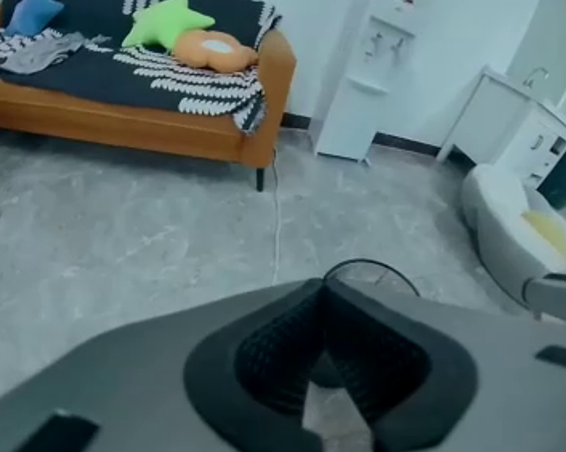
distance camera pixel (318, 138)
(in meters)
1.163 m.
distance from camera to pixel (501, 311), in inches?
30.1 in.
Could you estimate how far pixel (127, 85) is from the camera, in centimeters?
55.1 cm.
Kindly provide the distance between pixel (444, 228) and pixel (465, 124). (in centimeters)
90.2 cm.
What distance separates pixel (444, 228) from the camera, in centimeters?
104.9 cm.
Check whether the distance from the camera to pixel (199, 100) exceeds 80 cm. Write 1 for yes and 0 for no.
0
